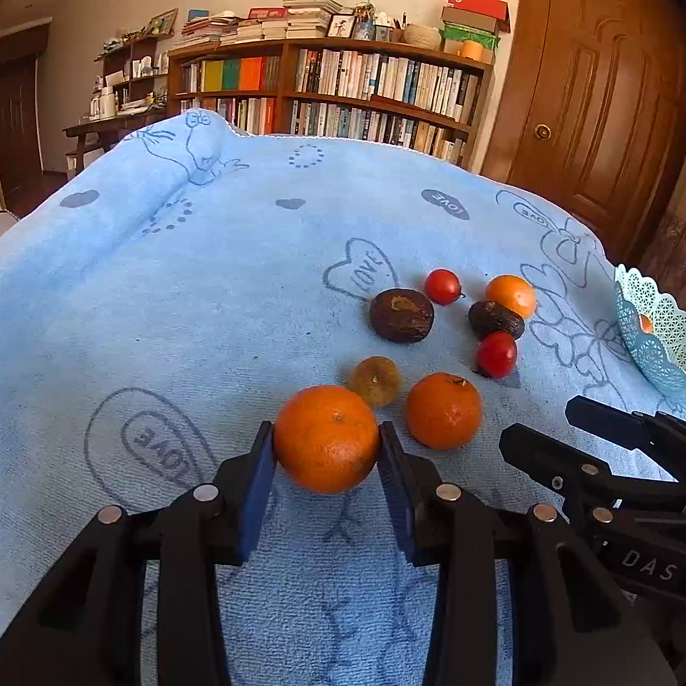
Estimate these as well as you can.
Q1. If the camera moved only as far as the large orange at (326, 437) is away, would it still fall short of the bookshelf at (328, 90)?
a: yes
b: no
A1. a

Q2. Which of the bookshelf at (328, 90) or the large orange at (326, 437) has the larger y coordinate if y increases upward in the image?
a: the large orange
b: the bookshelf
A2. b

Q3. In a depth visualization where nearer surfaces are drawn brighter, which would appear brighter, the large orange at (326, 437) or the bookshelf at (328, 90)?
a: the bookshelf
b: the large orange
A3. b

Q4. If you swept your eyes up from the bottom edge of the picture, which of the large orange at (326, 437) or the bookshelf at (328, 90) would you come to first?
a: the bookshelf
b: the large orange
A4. b

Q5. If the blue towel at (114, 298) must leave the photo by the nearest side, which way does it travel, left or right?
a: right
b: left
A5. b

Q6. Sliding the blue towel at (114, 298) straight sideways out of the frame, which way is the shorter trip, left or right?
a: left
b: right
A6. a

